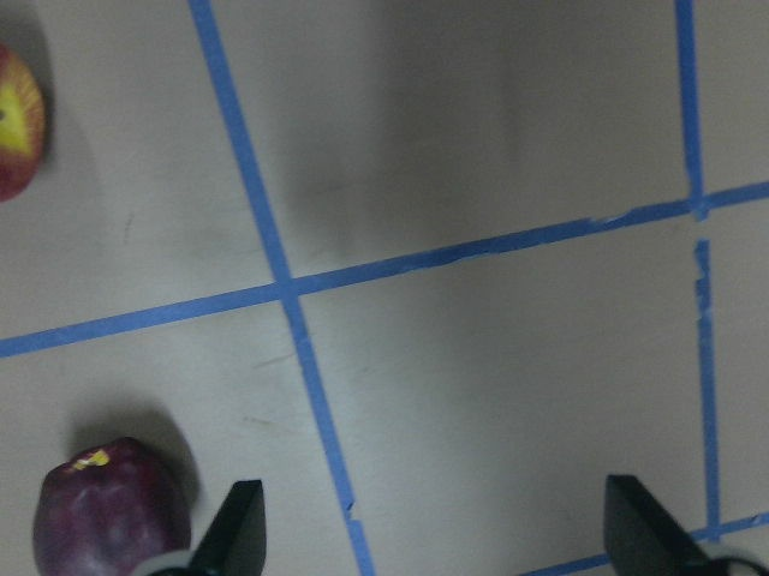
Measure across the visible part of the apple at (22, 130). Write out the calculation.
Physical size ≈ 5.5 cm
Endpoints: (22, 63), (22, 190)
Size in pixels = 190 - 63 = 127 px
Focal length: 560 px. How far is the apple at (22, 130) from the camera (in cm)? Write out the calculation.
Distance from the camera = focal length * physical size / size in pixels = 560 * 5.5 / 127 = 24.3 cm
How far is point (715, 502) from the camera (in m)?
0.38
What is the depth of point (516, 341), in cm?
32.9
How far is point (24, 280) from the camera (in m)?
0.29
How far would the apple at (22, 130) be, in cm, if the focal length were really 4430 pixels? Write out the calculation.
Distance from the camera = focal length * physical size / size in pixels = 4430 * 5.5 / 127 = 191.9 cm
